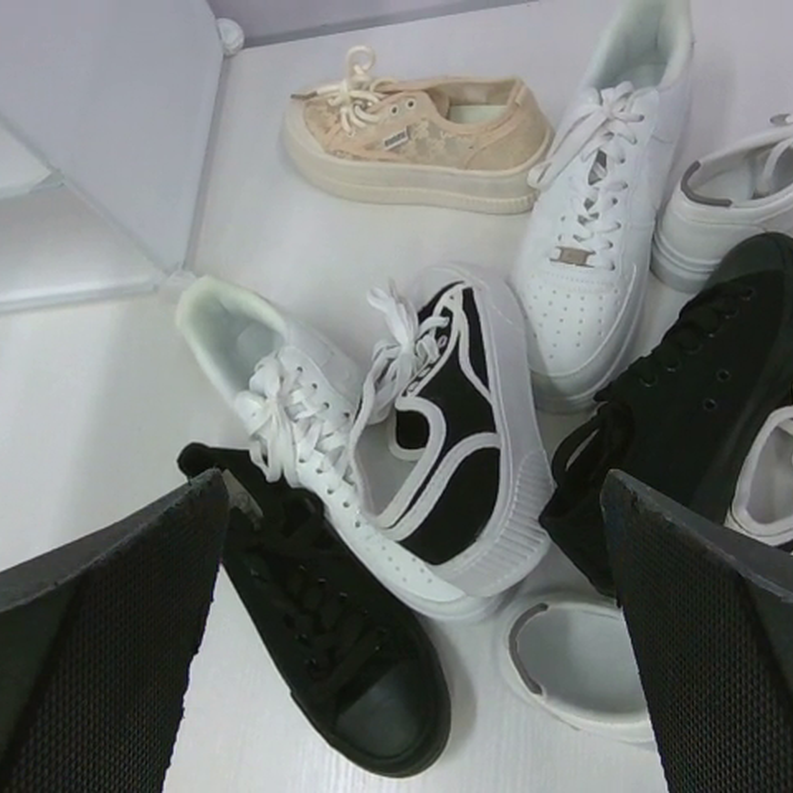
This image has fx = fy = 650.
### Suppose I rotate this shot 90° clockwise to make it portrait. Will the black shoe located at x=357, y=661 sit higher or lower in the frame than the white shoe located at x=580, y=271?
Higher.

### Which way does the black shoe located at x=357, y=661 slide in the picture if it's pulled toward the white shoe located at x=580, y=271, right or left?
Right.

